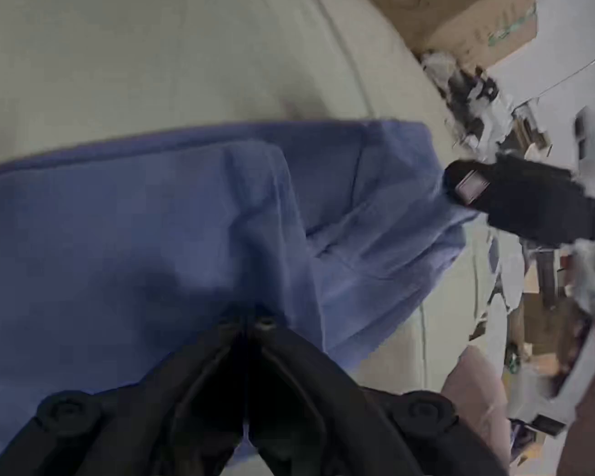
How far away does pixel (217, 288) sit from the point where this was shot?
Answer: 11.2 centimeters
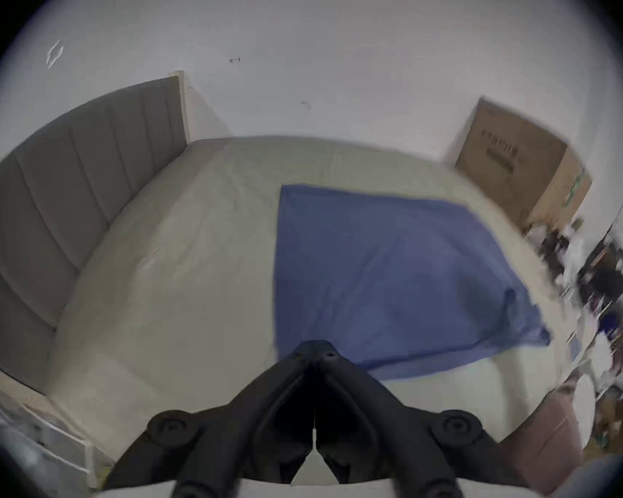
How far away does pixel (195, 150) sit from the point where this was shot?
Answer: 75.4 centimeters
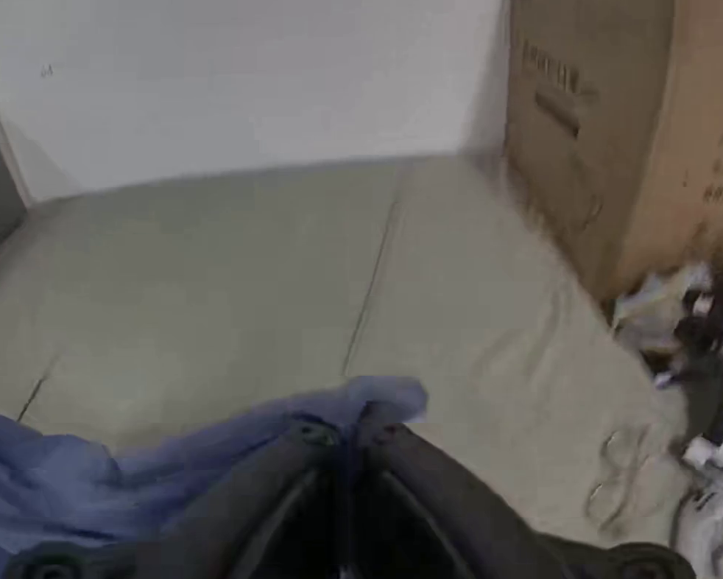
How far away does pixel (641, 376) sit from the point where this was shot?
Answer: 50.4 centimeters
